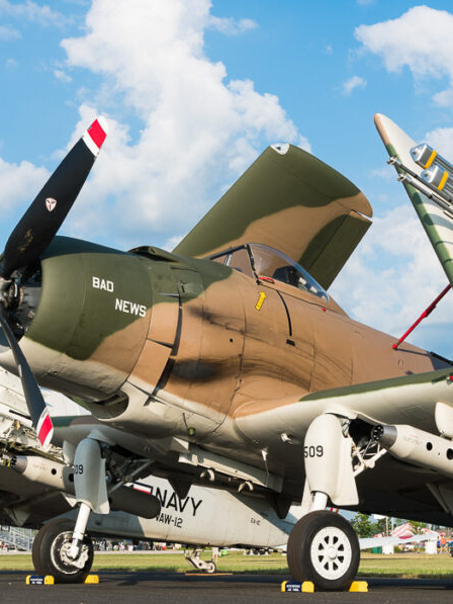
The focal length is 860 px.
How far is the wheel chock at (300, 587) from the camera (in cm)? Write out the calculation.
Edges: (280, 586), (314, 587)
Actual span ≈ 35.2 cm
Span in the image = sqrt((314 - 280)^2 + (587 - 586)^2) = 34 px
Depth = focal length * actual span / span in the image = 860 * 35.2 / 34 = 890.4 cm
